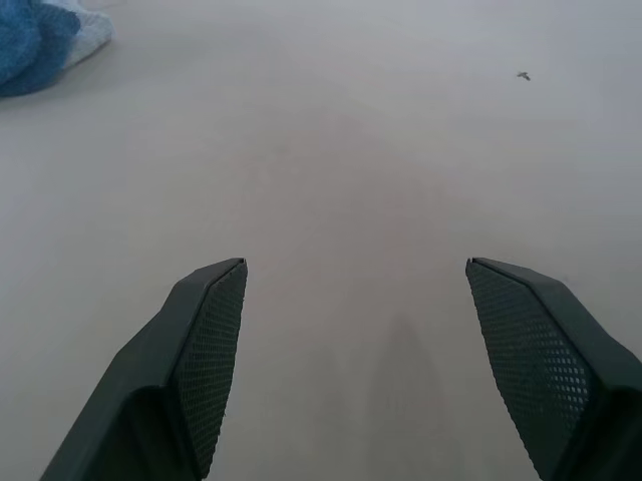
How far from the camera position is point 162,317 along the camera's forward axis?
2.68 inches

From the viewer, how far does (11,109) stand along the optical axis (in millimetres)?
188

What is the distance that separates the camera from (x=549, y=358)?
0.07m

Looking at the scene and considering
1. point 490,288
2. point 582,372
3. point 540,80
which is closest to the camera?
point 582,372

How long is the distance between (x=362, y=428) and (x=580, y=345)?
0.06m

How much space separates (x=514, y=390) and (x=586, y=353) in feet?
0.07

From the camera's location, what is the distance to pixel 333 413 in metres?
0.10

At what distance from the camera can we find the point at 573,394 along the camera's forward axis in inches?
2.38

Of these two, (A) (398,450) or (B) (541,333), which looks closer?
(B) (541,333)

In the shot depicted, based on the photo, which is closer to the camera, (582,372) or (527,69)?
(582,372)

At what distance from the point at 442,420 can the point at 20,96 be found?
24.4cm

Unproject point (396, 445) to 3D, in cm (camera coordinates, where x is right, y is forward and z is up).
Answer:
(1.8, 9.5, -5.0)

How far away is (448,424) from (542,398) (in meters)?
0.04

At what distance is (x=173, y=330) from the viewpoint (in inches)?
2.57

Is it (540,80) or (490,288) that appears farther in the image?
(540,80)

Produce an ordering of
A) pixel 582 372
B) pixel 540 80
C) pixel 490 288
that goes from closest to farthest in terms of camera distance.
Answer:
1. pixel 582 372
2. pixel 490 288
3. pixel 540 80

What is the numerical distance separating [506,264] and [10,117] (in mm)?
224

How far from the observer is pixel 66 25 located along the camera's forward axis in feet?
0.69

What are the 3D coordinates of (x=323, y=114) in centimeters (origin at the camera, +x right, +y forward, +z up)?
(0.1, 18.3, 5.9)

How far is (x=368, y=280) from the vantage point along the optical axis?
125mm

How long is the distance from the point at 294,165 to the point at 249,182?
2.0cm

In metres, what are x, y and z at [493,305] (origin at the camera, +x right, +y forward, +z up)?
(0.039, 0.089, -0.015)

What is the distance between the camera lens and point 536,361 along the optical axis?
70mm
